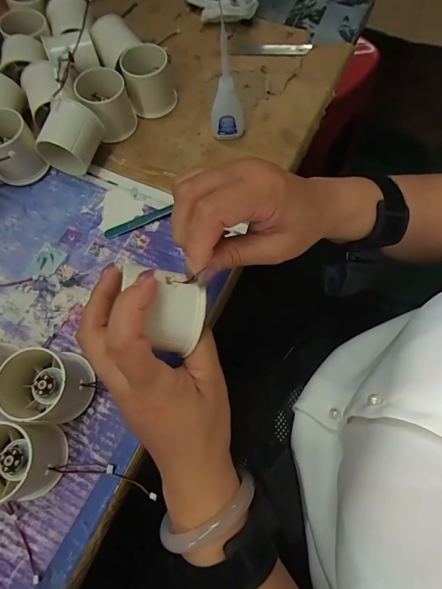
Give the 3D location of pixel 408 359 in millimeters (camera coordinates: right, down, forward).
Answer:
(120, 42, 219)

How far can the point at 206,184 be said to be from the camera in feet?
0.644

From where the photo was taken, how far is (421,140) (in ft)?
4.411

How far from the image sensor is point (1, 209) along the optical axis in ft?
1.162

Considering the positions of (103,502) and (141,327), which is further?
(103,502)

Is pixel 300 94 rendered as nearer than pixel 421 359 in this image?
No

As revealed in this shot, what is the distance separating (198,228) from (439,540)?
0.634 ft

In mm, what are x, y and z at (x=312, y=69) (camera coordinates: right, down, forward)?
(113, -278, 422)

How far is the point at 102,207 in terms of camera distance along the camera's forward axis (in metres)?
0.354

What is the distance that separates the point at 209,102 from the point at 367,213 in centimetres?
25.8

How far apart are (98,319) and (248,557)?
17.4 cm

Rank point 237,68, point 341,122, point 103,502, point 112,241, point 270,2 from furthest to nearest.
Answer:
point 341,122 > point 270,2 > point 237,68 > point 112,241 > point 103,502

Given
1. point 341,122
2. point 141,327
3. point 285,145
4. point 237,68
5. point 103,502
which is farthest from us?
point 341,122

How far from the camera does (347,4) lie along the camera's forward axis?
46.3cm

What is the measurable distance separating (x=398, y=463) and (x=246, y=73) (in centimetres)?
44.0

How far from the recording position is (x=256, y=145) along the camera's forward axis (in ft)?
1.246

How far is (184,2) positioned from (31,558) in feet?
2.077

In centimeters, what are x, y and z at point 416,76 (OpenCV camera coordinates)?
(66.5, -74.4, 116.2)

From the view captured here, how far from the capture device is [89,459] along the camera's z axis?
0.270m

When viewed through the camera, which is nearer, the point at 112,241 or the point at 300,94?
the point at 112,241

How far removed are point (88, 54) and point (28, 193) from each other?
0.551 ft

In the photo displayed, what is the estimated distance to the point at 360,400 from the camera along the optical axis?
0.801 feet

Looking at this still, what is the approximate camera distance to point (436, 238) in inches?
12.10
